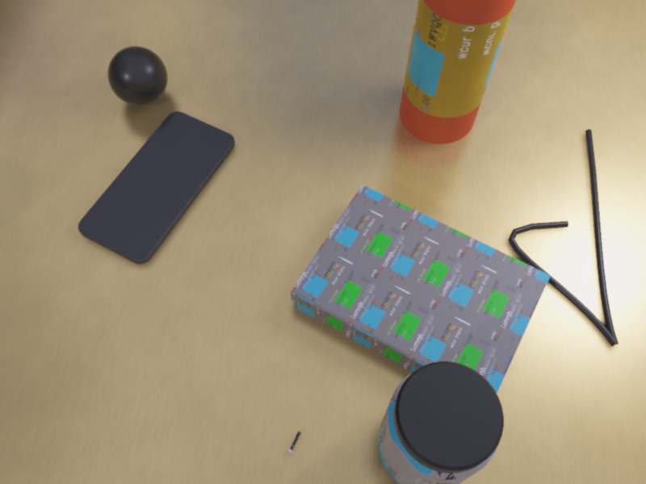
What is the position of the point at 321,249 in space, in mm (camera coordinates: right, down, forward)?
(-1, 6, 524)

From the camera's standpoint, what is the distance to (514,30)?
0.69 meters

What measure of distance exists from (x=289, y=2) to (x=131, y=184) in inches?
11.30

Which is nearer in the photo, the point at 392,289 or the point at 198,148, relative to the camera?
the point at 392,289

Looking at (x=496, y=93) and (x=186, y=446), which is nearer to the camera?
(x=186, y=446)

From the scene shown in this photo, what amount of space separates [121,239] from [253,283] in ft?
0.41

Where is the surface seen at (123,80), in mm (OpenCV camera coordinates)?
(-188, -153, 588)

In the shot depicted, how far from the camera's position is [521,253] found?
21.62 inches

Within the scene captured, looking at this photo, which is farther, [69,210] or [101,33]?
[101,33]

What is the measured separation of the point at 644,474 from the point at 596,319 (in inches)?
4.81

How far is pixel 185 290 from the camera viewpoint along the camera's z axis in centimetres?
53.7

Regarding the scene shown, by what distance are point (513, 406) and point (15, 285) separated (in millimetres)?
427

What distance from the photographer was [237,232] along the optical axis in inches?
22.21

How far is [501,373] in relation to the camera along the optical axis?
0.47 meters

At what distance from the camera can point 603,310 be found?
20.70 inches

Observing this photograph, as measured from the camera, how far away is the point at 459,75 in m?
0.53

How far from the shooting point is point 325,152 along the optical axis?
606 mm
